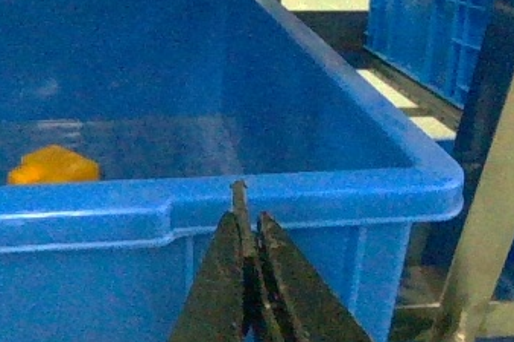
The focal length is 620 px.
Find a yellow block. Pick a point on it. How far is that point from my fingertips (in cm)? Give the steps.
Where the fingertips would meet: pixel (244, 240), depth ≈ 10.0 cm
Yellow block: pixel (52, 166), depth ≈ 52.4 cm
Forward = object depth - fingertip depth = 52.4 - 10.0 = 42.4 cm
Right of the fingertips ≈ -12.7 cm
Down from the fingertips ≈ 3.3 cm
Distance = √(forward² + right² + down²) = √(42.4² + (-12.7)² + 3.3²) = 44.4 cm
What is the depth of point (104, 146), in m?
0.642
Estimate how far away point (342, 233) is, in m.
0.239
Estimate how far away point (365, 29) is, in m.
1.115
